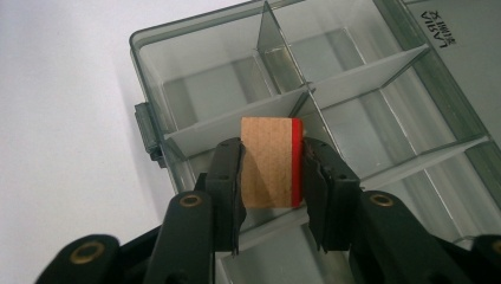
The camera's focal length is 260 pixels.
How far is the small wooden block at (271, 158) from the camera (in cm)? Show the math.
Physical size ≈ 3.1 cm
Opposite edges: (271, 117), (271, 207)
Size in pixels = 207 − 117 = 90 px
Distance from the camera = focal length × physical size ÷ size in pixels = 260 × 3.1 ÷ 90 = 9.0 cm
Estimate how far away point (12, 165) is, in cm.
13.2
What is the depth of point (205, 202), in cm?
6.5
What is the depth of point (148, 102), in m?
0.105
